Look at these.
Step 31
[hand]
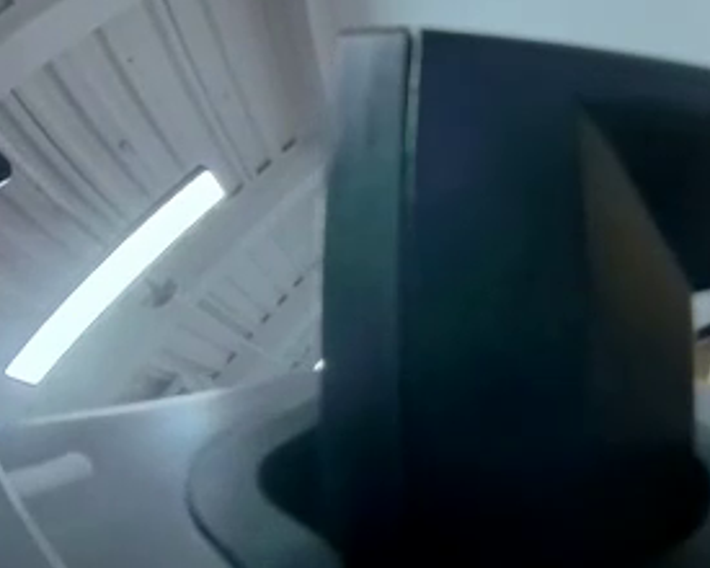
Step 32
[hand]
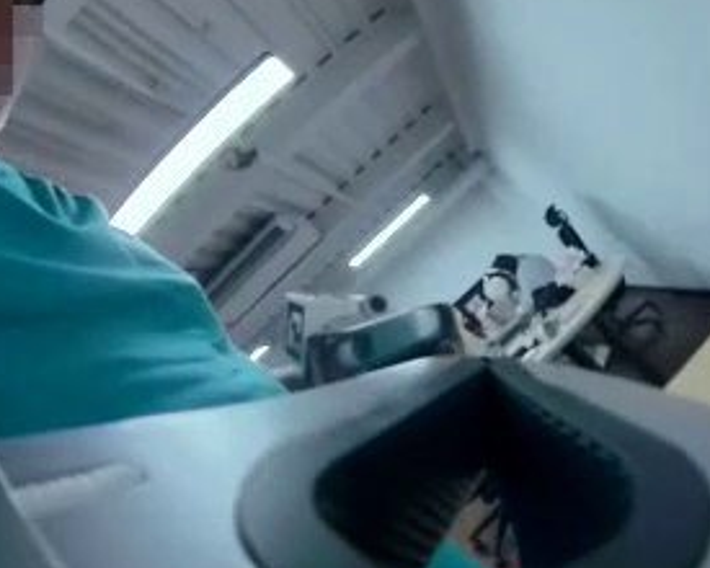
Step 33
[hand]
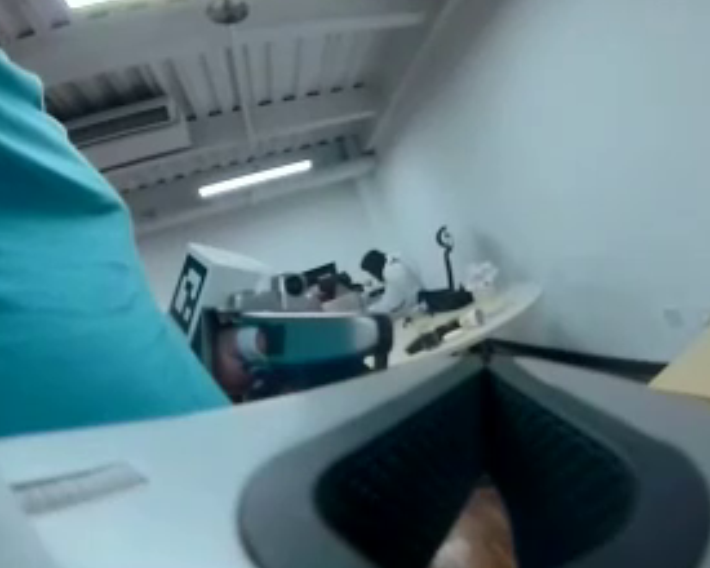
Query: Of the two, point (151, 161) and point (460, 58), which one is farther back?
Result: I'd go with point (151, 161).
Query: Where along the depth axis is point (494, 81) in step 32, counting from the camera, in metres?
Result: Its depth is about 1.97 m.
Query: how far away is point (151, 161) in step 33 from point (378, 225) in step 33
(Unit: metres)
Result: That's roughly 2.44 m.
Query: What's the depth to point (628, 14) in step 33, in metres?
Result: Maybe 0.99 m.
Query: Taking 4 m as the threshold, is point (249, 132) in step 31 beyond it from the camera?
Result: no
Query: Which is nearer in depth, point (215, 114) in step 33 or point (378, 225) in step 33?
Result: Pretty sure it's point (215, 114) in step 33.
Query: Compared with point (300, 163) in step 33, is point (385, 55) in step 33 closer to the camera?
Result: yes
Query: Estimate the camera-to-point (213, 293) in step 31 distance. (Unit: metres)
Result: About 3.15 m from the camera.
